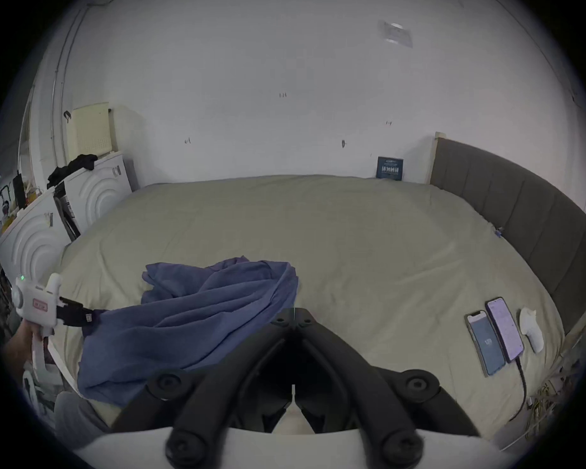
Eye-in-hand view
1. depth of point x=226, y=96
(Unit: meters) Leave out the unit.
0.80
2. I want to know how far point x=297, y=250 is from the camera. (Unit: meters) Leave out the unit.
0.42
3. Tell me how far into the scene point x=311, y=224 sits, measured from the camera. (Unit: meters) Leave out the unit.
0.51
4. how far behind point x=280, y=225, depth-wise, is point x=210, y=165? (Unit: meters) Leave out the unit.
0.53
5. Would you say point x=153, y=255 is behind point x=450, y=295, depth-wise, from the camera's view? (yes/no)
Yes.
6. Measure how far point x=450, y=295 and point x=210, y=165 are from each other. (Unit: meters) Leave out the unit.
1.29
